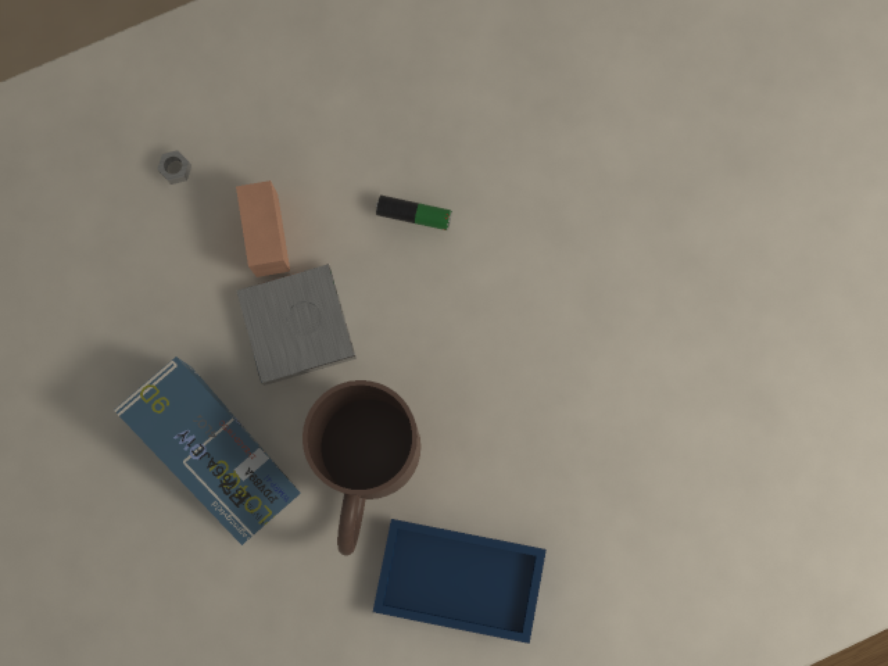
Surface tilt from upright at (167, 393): 67°
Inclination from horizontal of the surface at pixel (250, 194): 0°
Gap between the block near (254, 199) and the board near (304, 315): 5 millimeters
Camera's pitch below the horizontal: 80°
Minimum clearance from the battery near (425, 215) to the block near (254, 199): 64 millimeters
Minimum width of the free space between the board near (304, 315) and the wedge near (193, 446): 28 millimeters
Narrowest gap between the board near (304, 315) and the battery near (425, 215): 47 millimeters
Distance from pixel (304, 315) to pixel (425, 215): 105 millimeters
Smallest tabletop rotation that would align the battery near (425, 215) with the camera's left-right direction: 13°
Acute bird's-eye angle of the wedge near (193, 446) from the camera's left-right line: 48°
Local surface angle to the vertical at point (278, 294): 90°
